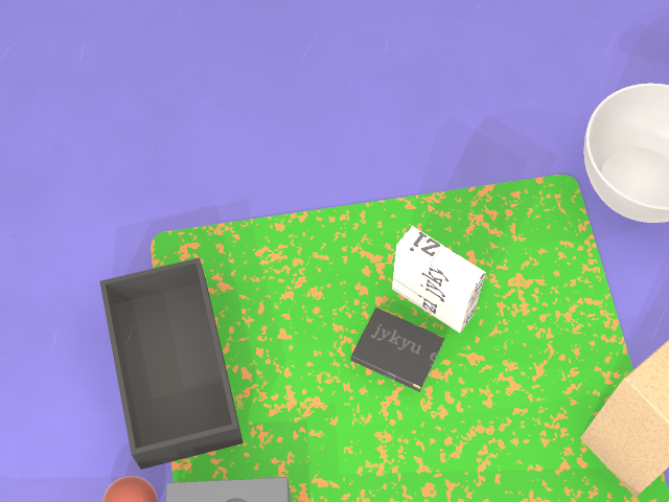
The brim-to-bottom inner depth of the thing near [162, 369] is 3 cm.
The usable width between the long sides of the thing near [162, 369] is 6 cm.
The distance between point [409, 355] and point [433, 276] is 6 cm.
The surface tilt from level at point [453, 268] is 0°.
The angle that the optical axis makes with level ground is 64°.
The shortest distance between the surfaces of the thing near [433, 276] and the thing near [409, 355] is 1 cm.
